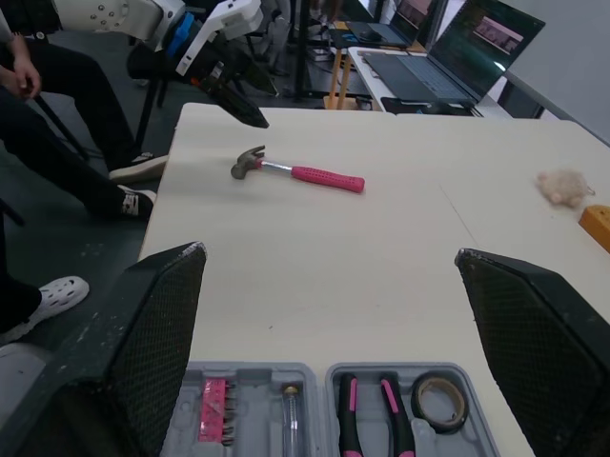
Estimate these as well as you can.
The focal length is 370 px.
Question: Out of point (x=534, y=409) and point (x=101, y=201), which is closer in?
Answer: point (x=534, y=409)

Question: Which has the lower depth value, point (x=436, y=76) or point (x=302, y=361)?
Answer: point (x=302, y=361)

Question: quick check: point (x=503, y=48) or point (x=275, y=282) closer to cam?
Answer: point (x=275, y=282)

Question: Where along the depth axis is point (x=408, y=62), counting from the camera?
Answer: 1.14m

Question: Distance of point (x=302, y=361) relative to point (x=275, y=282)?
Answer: 0.09m

